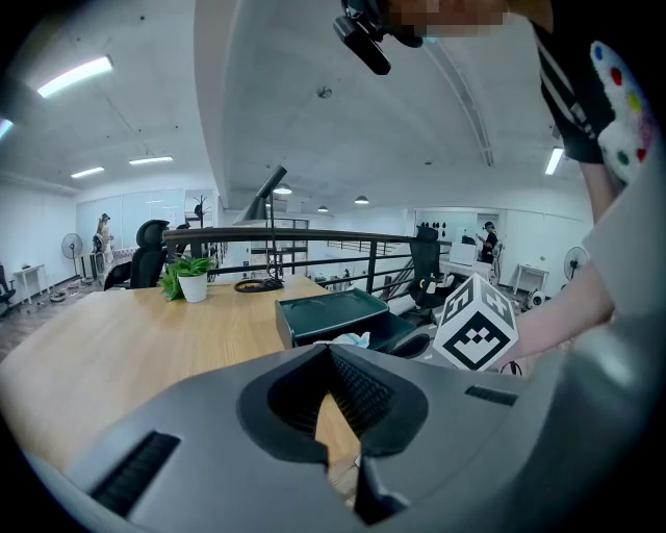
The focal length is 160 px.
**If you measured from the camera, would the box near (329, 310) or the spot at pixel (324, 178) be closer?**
the box near (329, 310)

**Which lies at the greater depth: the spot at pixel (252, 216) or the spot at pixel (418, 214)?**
the spot at pixel (418, 214)

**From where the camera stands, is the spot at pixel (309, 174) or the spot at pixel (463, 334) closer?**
the spot at pixel (463, 334)

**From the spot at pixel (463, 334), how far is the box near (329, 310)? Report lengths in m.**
0.27 metres

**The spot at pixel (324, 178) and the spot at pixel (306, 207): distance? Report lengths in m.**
1.96 metres

